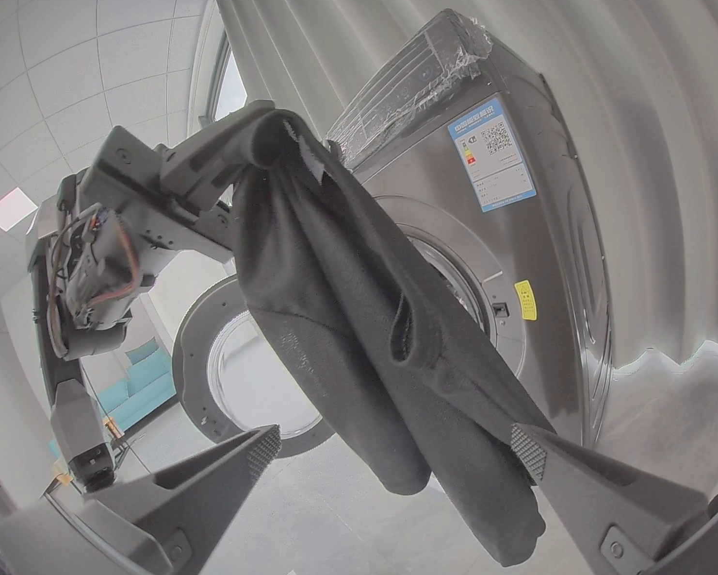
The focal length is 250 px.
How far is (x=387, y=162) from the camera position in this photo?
0.339m

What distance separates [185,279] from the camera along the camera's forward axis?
342.9 centimetres

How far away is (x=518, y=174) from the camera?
21.4 cm

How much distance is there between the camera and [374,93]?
300mm

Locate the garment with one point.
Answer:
(356, 317)

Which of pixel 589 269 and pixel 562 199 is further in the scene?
pixel 589 269

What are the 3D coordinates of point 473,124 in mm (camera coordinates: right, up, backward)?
(116, 177, -224)

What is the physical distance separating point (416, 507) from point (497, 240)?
0.655m

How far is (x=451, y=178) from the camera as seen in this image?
0.278m

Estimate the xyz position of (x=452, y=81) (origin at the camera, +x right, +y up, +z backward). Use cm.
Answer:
(9.0, 21.9, -21.1)

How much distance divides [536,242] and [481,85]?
0.581ft

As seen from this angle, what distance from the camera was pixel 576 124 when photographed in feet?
1.214

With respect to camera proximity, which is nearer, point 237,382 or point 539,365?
point 539,365

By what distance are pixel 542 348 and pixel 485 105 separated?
0.994 feet

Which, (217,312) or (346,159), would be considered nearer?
(346,159)

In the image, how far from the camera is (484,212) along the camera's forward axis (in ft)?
0.869

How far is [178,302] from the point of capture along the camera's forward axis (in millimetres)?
3310

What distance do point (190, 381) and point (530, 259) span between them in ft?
2.123
